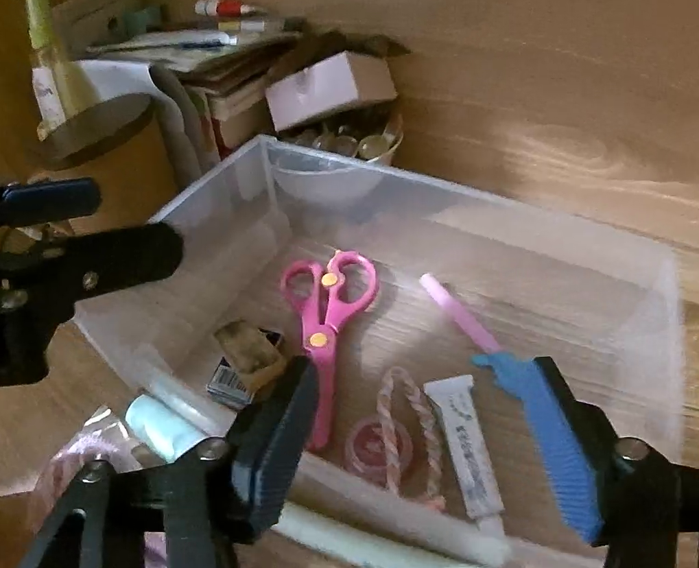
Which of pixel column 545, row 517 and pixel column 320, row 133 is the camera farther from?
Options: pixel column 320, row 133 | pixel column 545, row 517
pixel column 320, row 133
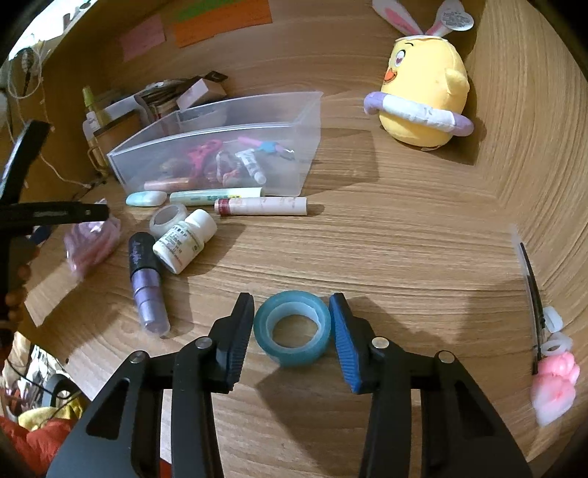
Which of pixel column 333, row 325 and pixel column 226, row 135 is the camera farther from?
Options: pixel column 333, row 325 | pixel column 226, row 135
pixel column 226, row 135
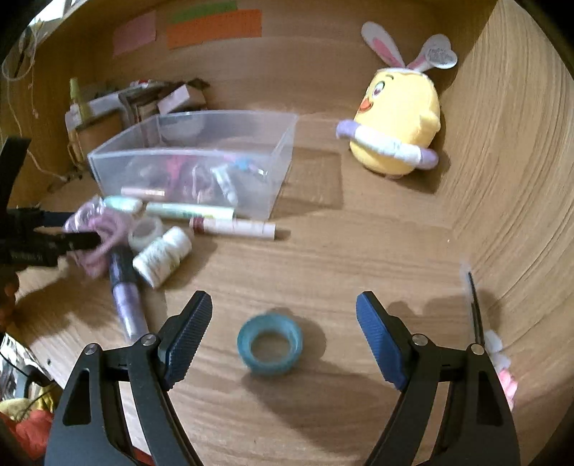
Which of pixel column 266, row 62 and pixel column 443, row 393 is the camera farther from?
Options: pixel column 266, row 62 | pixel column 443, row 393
pixel column 266, row 62
